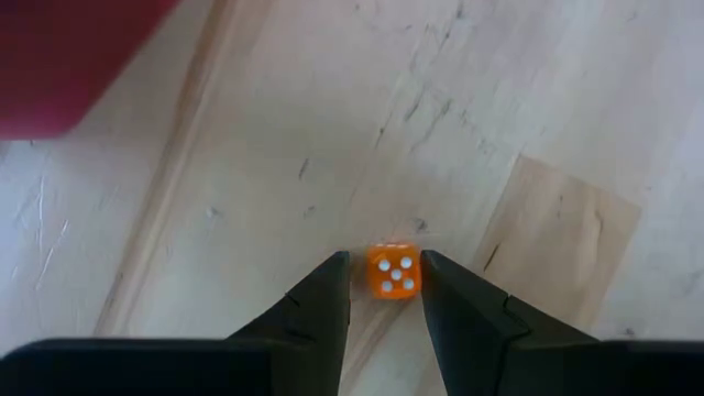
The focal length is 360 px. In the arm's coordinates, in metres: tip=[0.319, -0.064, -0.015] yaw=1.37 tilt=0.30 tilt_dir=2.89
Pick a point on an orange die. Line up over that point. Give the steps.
Orange die: pixel (392, 259)
Going straight down, the gripper lands at: (387, 263)
Gap right in the image ≈ 0.001 m
Gap up in the image ≈ 0.002 m
Image right, in the arm's axes = (cos(yaw), sin(yaw)) = (cos(1.37), sin(1.37)) = (0.199, 0.980)
Image up, in the arm's axes = (-sin(yaw), cos(yaw)) = (-0.980, 0.199)
Move = gap right × image right + gap up × image up = 0.001 × (0.199, 0.980) + 0.002 × (-0.980, 0.199) = (-0.002, 0.001) m
Target = tip + move = (0.319, -0.064) + (-0.002, 0.001) = (0.317, -0.063) m
Length of the move = √((-0.002)² + 0.001²) = 0.002 m
Lined up to begin with (within 0.02 m)? 0.002 < 0.02, so yes
